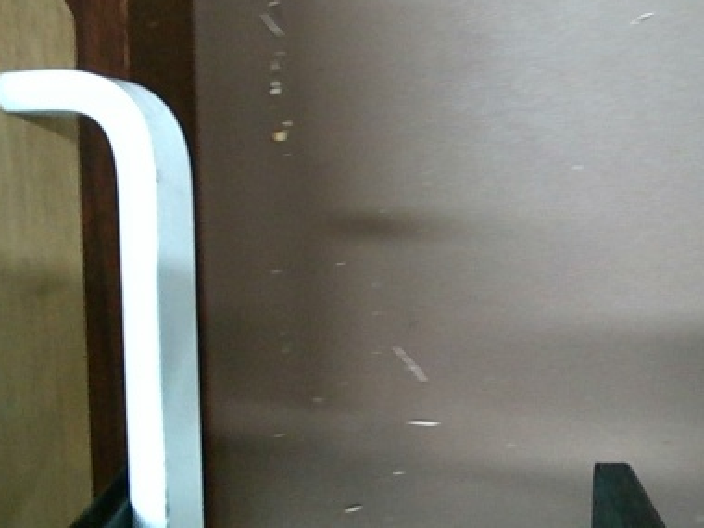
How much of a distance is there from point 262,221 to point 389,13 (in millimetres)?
95

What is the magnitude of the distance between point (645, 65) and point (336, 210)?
0.125 m

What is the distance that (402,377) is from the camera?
0.278 m

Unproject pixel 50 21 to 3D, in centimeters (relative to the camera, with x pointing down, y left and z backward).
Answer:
(-5.1, 6.3, -15.4)

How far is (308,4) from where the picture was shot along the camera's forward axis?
10.76 inches

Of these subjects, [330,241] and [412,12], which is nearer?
[412,12]

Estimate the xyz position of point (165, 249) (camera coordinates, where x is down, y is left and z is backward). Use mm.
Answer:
(-3, 33, -132)

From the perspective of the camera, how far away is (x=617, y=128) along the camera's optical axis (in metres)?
0.237

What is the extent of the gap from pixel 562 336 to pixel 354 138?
0.106 metres

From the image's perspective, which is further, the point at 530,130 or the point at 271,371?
the point at 271,371

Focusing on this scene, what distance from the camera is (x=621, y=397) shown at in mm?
248

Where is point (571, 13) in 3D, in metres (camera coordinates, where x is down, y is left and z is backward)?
(-0.087, -0.076, -0.238)

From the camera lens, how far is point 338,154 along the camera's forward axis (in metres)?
0.276

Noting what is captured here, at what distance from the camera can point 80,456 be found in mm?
164

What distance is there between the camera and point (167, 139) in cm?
13.3

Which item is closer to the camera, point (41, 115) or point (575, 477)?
point (41, 115)

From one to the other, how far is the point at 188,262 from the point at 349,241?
0.476 ft

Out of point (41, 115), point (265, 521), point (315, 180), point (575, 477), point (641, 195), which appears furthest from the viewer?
point (265, 521)

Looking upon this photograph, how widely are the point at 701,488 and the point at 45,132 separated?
0.229 meters

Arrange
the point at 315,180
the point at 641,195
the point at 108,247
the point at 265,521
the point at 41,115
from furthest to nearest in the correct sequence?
the point at 265,521
the point at 315,180
the point at 641,195
the point at 108,247
the point at 41,115

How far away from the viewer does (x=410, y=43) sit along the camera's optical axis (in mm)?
260

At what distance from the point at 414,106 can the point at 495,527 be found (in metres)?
0.160

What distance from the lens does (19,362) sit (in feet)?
0.495
